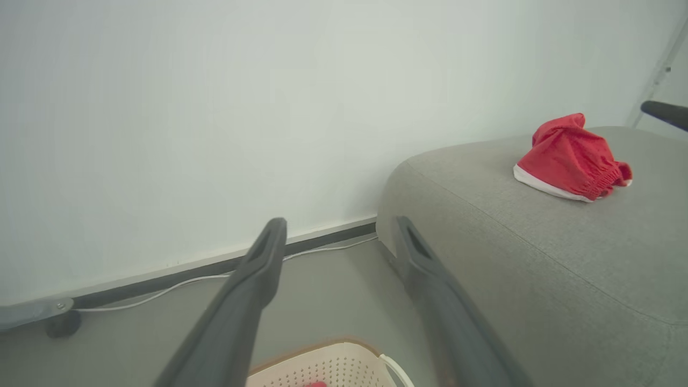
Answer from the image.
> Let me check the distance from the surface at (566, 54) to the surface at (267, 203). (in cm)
My estimate is 109.7 centimeters.
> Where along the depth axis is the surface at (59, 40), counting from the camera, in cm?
The surface at (59, 40) sits about 37.6 centimeters away.
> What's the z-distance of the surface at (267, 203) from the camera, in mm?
Approximately 700 millimeters.
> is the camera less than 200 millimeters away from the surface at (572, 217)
no
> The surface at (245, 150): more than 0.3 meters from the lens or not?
yes
